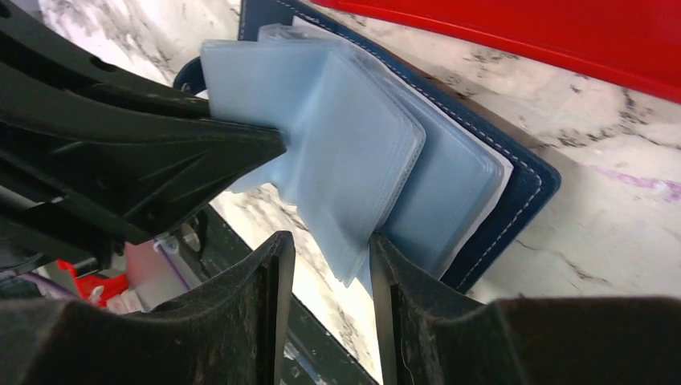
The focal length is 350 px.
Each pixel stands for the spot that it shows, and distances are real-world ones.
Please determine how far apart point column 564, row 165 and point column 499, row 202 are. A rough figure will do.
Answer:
around 23 millimeters
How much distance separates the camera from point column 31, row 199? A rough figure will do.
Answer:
around 120 millimeters
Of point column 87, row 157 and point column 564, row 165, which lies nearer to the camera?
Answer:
point column 564, row 165
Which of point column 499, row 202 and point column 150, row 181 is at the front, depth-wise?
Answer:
point column 499, row 202
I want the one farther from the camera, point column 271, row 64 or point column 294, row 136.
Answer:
point column 294, row 136
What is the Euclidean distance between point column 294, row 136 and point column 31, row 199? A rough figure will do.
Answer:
around 102 millimeters
